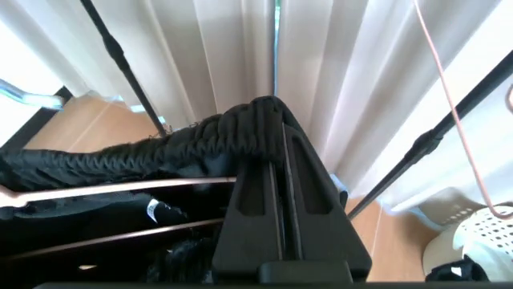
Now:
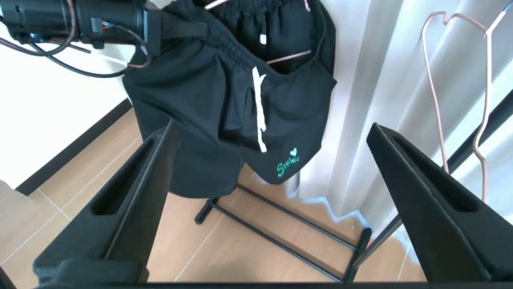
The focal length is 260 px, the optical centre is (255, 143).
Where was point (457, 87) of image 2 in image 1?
[441, 36]
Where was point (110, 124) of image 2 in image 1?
[50, 117]
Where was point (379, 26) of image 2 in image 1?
out of view
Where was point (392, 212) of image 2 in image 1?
[369, 172]
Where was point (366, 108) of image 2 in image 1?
[343, 69]
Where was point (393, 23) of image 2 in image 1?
out of view
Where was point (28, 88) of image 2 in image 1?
out of view
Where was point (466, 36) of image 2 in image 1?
out of view
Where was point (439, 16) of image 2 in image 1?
out of view
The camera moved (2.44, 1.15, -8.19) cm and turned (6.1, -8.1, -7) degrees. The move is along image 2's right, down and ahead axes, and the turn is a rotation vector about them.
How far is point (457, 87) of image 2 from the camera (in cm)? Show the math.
Match in image 1: (441, 36)
Lens distortion: small
Without the rotation = (441, 36) rotated by (-6.1, 8.1, 7) degrees = (507, 83)
Disparity in x = 507 − 457 = 50 px
Pixels from centre = 507 − 255 = 252 px
Depth = (focal length × move right − pixels from centre × move ahead) ÷ disparity = (260 × 2.44 − 252 × (-8.19)) ÷ 50 = (634.4 − (-2063.88)) ÷ 50 = 2698.28 ÷ 50 = 54.0 cm
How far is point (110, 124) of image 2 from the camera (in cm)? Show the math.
Match in image 1: (50, 117)
Lens distortion: small
Without the rotation = (50, 117) rotated by (-6.1, 8.1, 7) degrees = (108, 126)
Disparity in x = 108 − 110 = -2 px, too small to triangulate
Depth by eye ≈ 189.0 cm
